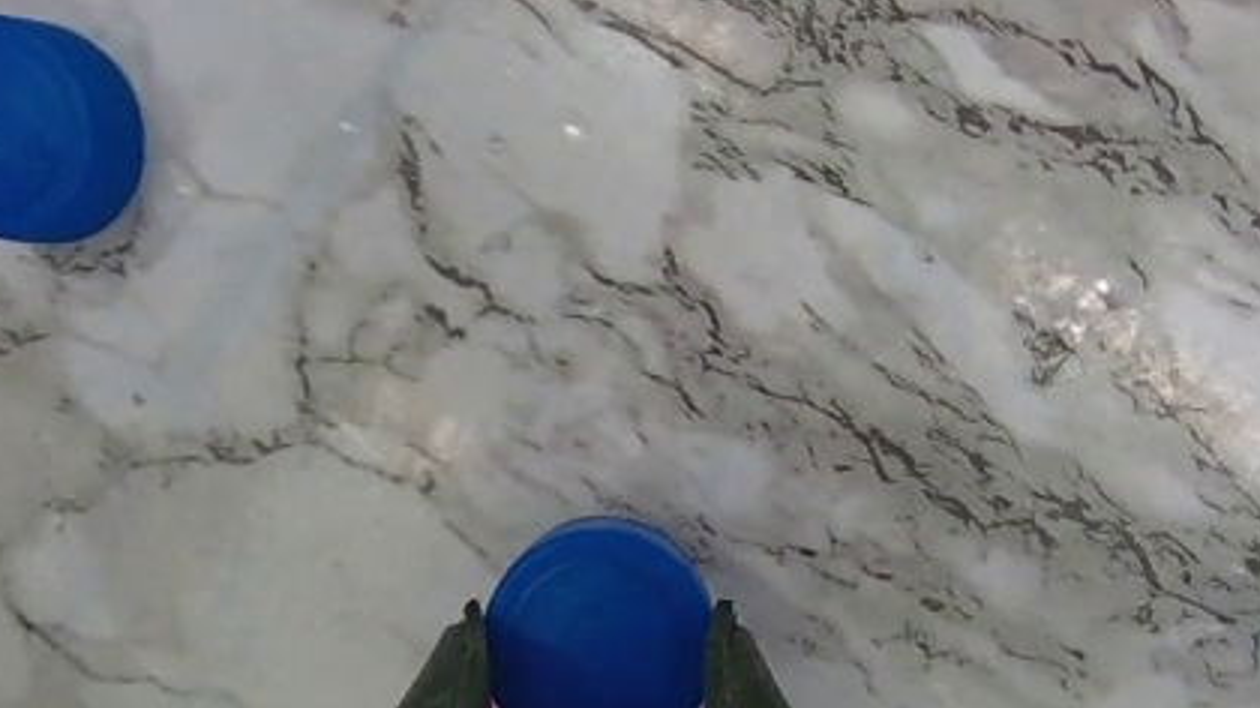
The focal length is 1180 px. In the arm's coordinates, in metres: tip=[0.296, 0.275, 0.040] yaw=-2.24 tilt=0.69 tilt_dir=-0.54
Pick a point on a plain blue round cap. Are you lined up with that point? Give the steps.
Plain blue round cap: pixel (601, 613)
Spot straight below the gripper: (610, 657)
Offset right in the picture: about 0.000 m
Offset up in the picture: about 0.008 m
Picture right, in the arm's axes = (cos(yaw), sin(yaw)) = (cos(-2.24), sin(-2.24)) = (-0.620, -0.784)
Picture up, in the arm's axes = (-sin(yaw), cos(yaw)) = (0.784, -0.620)
Move = offset right * picture right + offset up * picture up = 0.000 * (-0.620, -0.784) + 0.008 * (0.784, -0.620) = (0.006, -0.005) m
New position = tip + move = (0.296, 0.275) + (0.006, -0.005) = (0.302, 0.270) m
Length of the move = sqrt(0.006^2 + (-0.005)^2) = 0.008 m
Lined up (within 0.02 m)? 0.008 < 0.02, so yes
